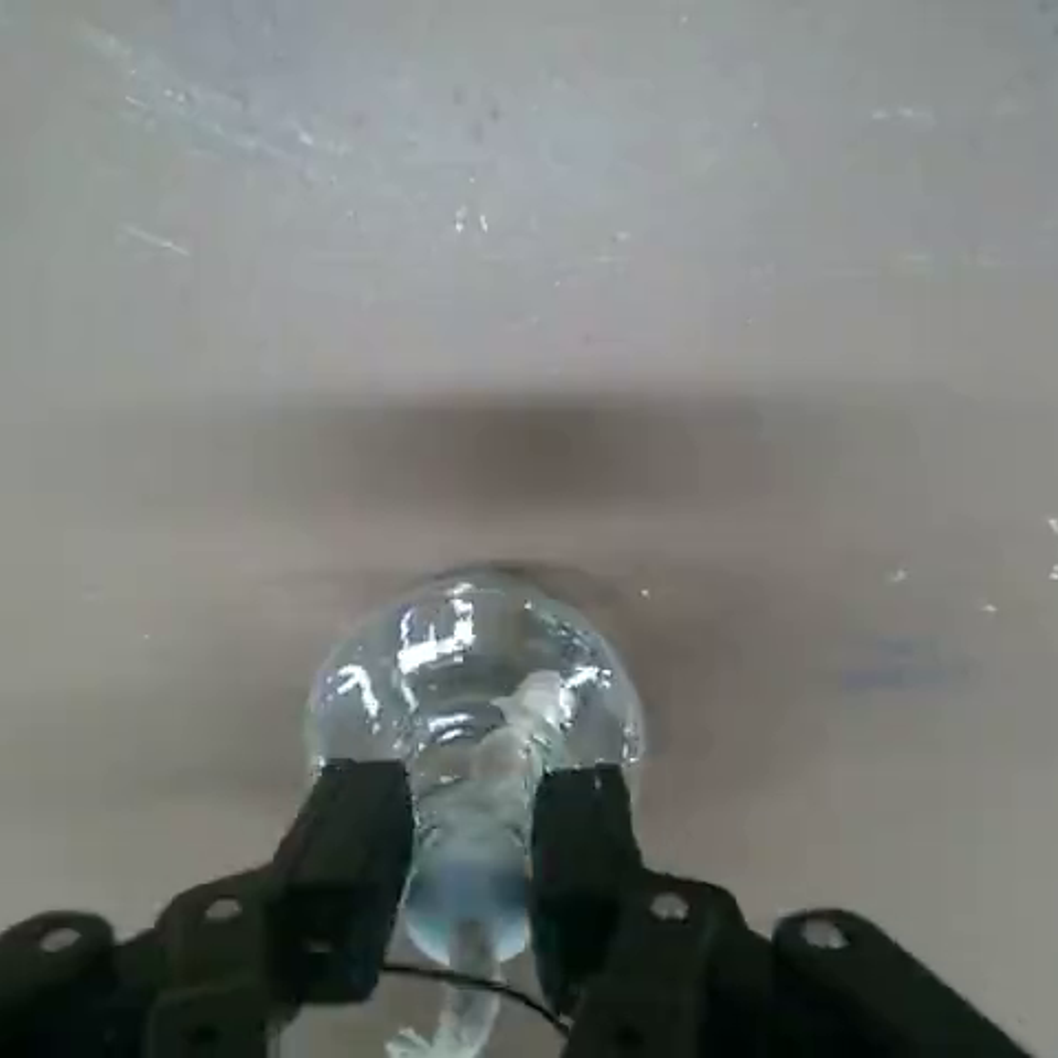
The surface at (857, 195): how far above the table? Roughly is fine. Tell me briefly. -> Its height is 0 mm.
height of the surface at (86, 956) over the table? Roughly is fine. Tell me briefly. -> Its height is 143 mm.
